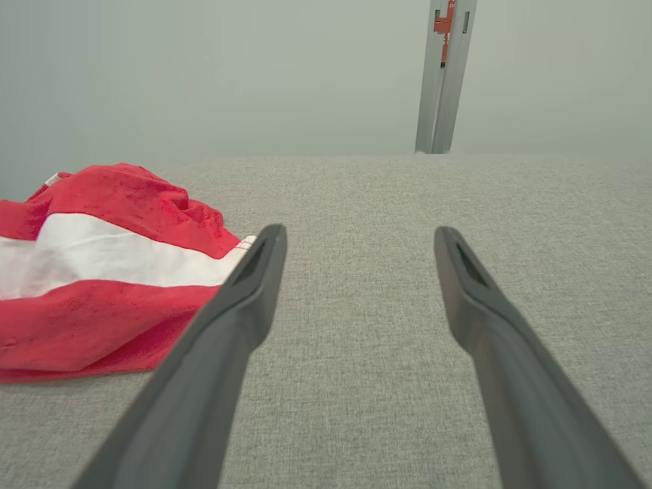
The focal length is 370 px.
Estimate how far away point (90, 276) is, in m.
0.175
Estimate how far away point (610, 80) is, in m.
0.707
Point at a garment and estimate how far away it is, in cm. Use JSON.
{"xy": [115, 253], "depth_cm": 19.2}
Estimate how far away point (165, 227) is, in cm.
24.4
